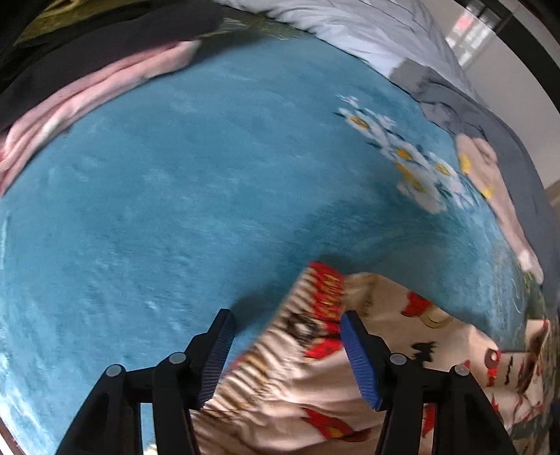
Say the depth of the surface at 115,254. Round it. Around 11 cm
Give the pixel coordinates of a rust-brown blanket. I don't see a rust-brown blanket.
